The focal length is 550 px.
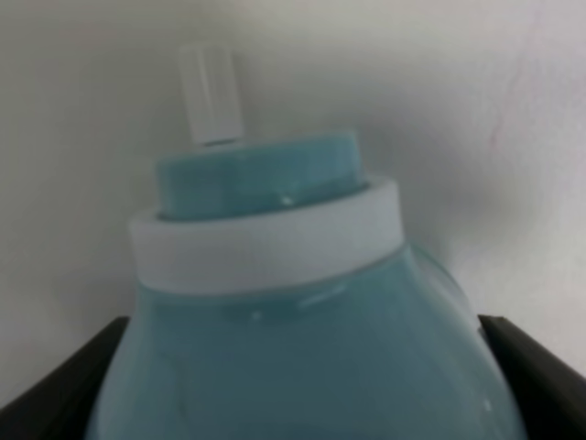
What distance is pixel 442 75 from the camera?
12.2cm

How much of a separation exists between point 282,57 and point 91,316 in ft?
0.277

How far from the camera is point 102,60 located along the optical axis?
0.128 metres

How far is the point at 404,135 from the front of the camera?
12.6cm

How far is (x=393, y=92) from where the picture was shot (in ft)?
0.406

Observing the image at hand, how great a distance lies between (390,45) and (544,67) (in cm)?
3.3

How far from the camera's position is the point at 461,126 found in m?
0.124

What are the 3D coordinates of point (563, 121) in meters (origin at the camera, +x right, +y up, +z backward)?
(0.060, 0.022, -0.122)

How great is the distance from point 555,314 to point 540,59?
6.0 centimetres

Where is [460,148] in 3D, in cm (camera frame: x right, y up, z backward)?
(3.8, 1.7, -12.6)

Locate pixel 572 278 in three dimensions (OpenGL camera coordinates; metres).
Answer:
(0.067, -0.013, -0.132)

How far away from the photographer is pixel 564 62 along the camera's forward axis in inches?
4.65

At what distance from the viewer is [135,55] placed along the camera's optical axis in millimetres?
127

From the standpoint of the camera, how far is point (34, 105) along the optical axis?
13.3 centimetres

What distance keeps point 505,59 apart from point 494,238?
41 mm

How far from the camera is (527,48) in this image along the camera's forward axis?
11.8 cm

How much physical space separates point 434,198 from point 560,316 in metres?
0.043

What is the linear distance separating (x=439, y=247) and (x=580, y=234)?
0.103ft
